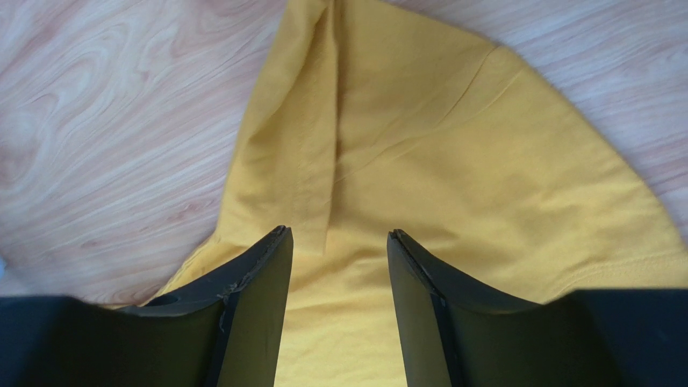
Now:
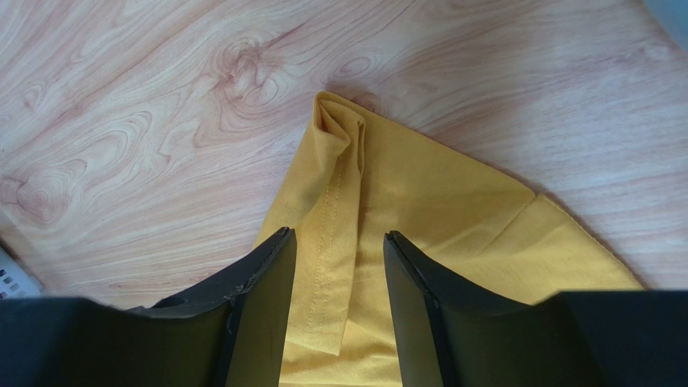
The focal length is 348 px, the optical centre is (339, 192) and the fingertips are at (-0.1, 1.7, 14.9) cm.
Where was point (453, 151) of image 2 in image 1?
[419, 16]
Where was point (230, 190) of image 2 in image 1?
[210, 100]
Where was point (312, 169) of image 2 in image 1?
[292, 36]
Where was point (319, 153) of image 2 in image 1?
[298, 16]
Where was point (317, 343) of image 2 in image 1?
[302, 243]
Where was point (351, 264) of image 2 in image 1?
[331, 150]
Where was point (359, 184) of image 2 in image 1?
[336, 60]
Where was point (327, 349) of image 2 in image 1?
[312, 248]
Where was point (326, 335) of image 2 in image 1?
[310, 233]
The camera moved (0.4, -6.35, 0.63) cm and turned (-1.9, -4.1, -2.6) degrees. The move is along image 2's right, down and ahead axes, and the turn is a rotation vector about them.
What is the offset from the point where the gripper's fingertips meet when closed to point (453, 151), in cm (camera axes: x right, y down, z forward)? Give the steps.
Same point in image 1: (419, 16)
Lens distortion: small
Corrected for the turn = (419, 16) rotated by (1.9, 4.1, 2.6) degrees = (456, 2)
Parallax in y = 2 - 151 = -149 px
Pixels from centre = 2 - 192 = -190 px
Depth = (focal length * move down - pixels from centre * move ahead) / parallax = (348 * (-6.35) - (-190) * 0.63) / (-149) = (-2209.8 - (-119.7)) / (-149) = -2090.1 / (-149) = 14.0 cm
Right of the camera = (x - centre x) * depth / focal length = (453 - 339) * 14.0 / 348 = 4.6 cm
Down from the camera = (y - centre y) * depth / focal length = (151 - 192) * 14.0 / 348 = -1.6 cm
From the fingertips = (right, down, depth) - fingertips = (4.6, -1.6, 14.0) - (-0.1, 1.7, 14.9) = (4.7, -3.3, -0.9) cm
Would the fingertips close on that exact spot? no
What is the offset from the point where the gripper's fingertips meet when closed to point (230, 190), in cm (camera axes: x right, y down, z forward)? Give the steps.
Same point in image 1: (210, 100)
Lens distortion: small
Corrected for the turn = (210, 100) rotated by (1.9, 4.1, 2.6) degrees = (241, 85)
Parallax in y = 85 - 190 = -105 px
Pixels from centre = 85 - 192 = -107 px
Depth = (focal length * move down - pixels from centre * move ahead) / parallax = (348 * (-6.35) - (-107) * 0.63) / (-105) = (-2209.8 - (-67.41)) / (-105) = -2142.39 / (-105) = 20.4 cm
Right of the camera = (x - centre x) * depth / focal length = (230 - 339) * 20.4 / 348 = -6.4 cm
Down from the camera = (y - centre y) * depth / focal length = (190 - 192) * 20.4 / 348 = -0.1 cm
From the fingertips = (right, down, depth) - fingertips = (-6.4, -0.1, 20.4) - (-0.1, 1.7, 14.9) = (-6.3, -1.8, 5.5) cm
Would the fingertips close on that exact spot? no
